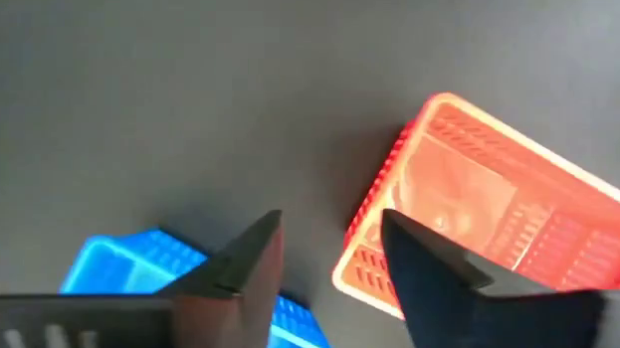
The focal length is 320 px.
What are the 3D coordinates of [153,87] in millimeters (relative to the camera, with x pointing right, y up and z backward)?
(-101, 56, -208)

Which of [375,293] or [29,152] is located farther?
[29,152]

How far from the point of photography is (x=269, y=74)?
20.9 cm

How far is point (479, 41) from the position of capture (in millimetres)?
210

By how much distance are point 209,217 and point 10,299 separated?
0.191m

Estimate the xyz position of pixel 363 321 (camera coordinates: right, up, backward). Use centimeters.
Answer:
(3.9, -10.7, -23.5)

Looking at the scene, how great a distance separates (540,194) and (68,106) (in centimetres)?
31.4

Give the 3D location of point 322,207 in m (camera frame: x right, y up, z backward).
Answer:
(0.009, -0.023, -0.222)

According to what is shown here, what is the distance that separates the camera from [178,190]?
21.8 cm

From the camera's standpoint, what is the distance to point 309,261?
22.7 cm

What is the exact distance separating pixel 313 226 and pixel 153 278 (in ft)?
0.374

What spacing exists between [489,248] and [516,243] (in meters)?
0.019

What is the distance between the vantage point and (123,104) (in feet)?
0.685

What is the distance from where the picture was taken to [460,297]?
64mm

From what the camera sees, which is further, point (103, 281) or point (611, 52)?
point (611, 52)

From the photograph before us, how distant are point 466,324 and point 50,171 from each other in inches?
10.00

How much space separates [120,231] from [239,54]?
0.144m

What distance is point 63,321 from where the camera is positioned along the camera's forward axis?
33 millimetres

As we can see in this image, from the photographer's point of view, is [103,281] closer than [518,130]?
Yes

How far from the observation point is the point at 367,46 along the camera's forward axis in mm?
209

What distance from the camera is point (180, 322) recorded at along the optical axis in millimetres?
34
